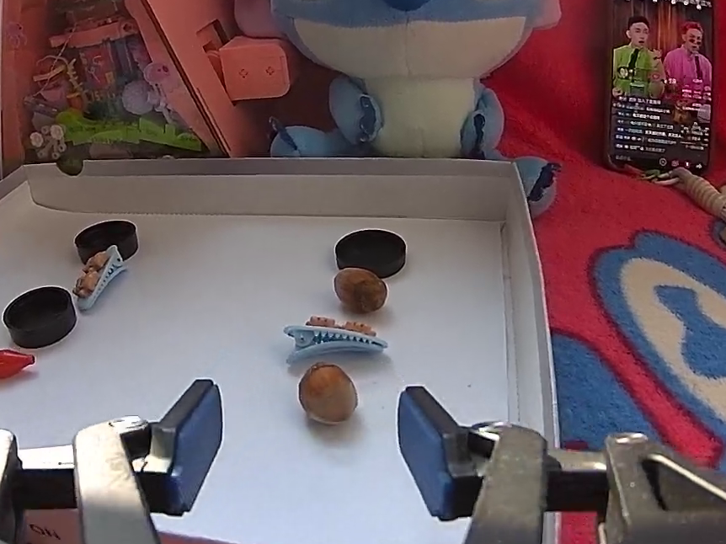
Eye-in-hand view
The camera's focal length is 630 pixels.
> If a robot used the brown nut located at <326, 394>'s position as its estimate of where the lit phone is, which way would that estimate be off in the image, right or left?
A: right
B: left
B
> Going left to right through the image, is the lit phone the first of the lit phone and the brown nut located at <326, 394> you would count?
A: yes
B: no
B
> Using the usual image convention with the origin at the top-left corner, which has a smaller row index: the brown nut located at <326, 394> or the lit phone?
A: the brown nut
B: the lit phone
B
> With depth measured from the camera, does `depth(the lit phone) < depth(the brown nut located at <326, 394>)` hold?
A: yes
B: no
B
